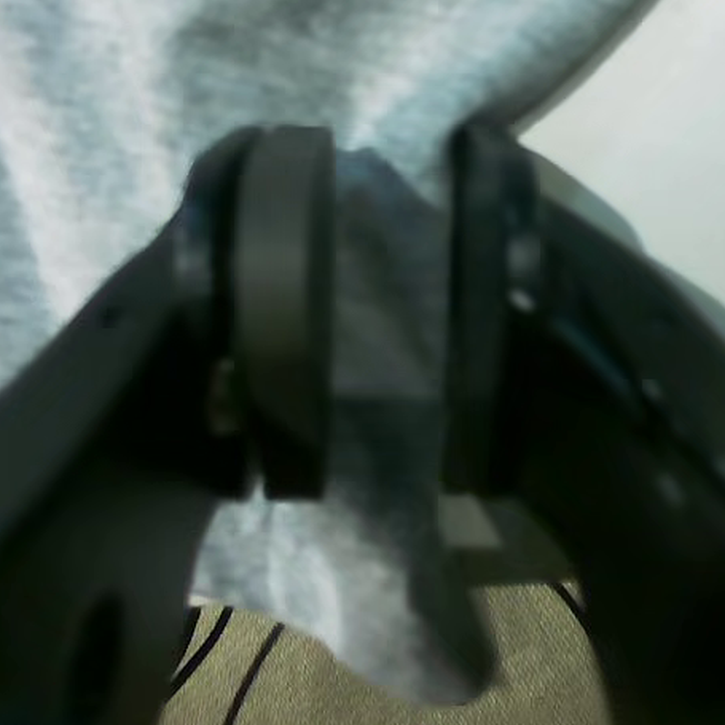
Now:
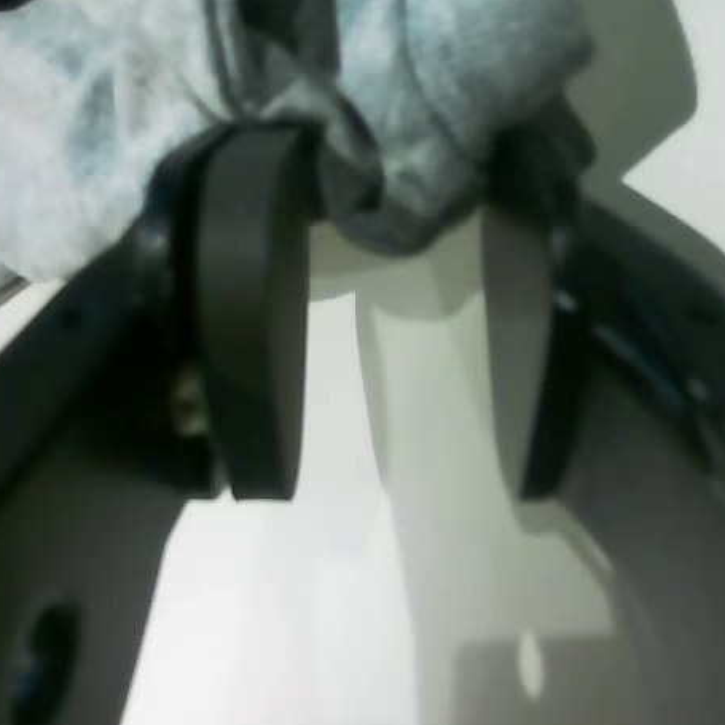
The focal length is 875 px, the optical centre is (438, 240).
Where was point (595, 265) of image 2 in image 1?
on the gripper
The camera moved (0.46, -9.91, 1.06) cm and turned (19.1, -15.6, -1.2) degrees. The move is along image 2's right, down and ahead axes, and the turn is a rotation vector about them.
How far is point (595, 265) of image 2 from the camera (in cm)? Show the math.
Same point in image 1: it moves with the camera, so can't triangulate
Depth ~ 8.3 cm
